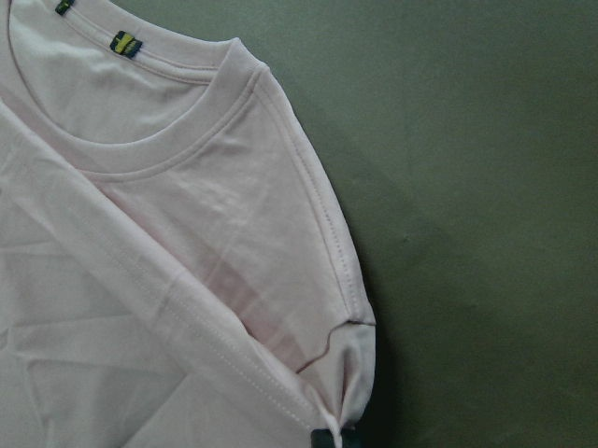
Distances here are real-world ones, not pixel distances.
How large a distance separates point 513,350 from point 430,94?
0.119m

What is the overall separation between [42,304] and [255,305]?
5.09 inches

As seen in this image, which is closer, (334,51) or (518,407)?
(518,407)

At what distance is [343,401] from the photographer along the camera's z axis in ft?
0.528

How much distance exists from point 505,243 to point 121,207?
0.194 m

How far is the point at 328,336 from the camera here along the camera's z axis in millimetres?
180

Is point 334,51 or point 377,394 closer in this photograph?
point 377,394

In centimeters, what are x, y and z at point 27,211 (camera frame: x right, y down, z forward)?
(-15.8, -0.6, 25.0)

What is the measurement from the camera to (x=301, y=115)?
214 mm

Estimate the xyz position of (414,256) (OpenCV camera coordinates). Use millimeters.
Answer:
(52, 15, 196)

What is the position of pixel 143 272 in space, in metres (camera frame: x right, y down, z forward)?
(-0.078, 0.025, 0.214)

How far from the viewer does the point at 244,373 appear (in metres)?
0.180

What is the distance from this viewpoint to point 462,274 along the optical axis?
0.191 m

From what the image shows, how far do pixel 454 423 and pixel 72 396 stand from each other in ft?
0.627

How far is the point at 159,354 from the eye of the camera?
0.712ft

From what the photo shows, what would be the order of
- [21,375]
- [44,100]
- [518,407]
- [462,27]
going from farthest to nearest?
[44,100] > [21,375] > [462,27] > [518,407]

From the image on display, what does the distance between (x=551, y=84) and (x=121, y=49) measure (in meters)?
0.227

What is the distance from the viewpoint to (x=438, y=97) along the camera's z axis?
20.1 cm

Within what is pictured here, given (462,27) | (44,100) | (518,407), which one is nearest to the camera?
(518,407)

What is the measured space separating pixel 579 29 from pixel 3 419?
35.1 cm

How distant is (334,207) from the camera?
0.653ft

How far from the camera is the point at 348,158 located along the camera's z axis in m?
0.207

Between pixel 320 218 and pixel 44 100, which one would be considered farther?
pixel 44 100
